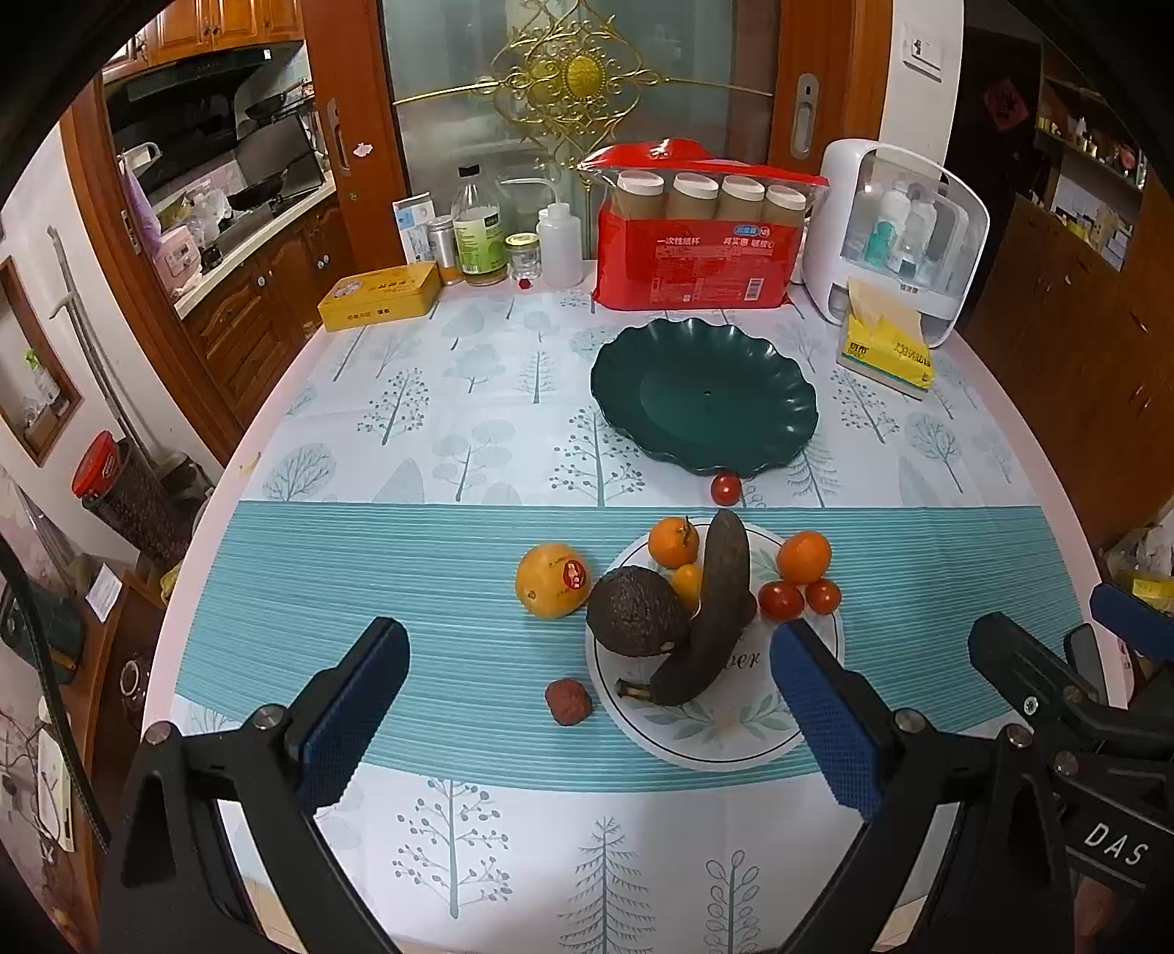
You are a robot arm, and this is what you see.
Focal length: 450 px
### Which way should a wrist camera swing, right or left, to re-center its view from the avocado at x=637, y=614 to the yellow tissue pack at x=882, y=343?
Right.

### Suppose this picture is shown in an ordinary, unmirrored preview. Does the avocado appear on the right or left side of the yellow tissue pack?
Left.

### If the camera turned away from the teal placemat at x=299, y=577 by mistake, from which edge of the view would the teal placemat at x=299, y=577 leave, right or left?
Left.

